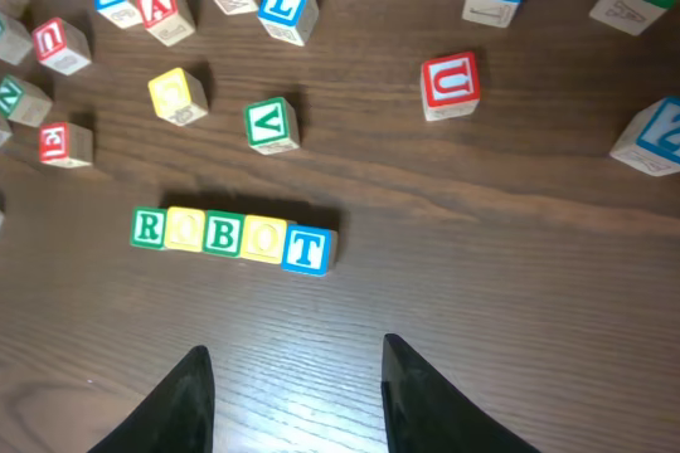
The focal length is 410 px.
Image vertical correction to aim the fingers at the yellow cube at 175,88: Up
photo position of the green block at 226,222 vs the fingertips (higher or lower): Higher
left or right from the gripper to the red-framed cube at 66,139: Left
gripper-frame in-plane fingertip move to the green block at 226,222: 1.6 in to the left, 1.8 in down
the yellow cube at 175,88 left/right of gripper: Left
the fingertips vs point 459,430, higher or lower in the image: Higher
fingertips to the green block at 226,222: 7.8 in
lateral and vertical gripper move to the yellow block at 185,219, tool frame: 2.8 in to the left, 1.9 in down
